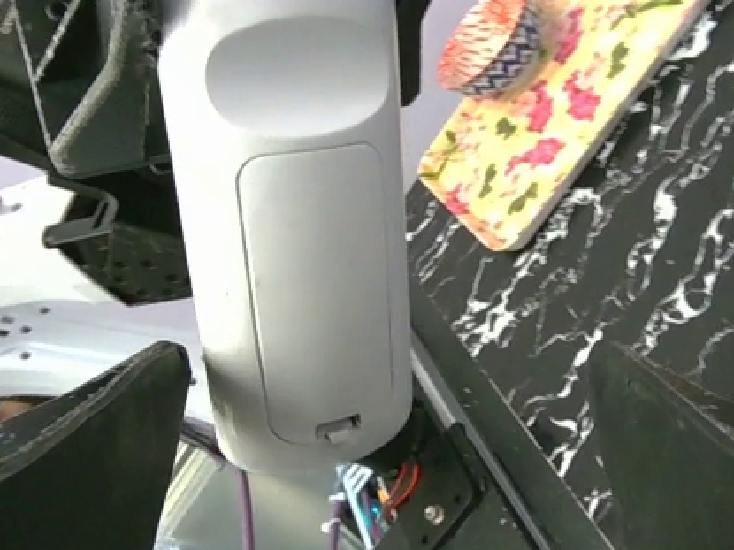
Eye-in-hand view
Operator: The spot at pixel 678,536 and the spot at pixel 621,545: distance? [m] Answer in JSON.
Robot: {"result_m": 0.314}
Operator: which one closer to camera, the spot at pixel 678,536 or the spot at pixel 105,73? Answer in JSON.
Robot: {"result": "spot at pixel 678,536"}
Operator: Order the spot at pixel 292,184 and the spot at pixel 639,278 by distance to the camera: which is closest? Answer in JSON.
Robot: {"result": "spot at pixel 292,184"}
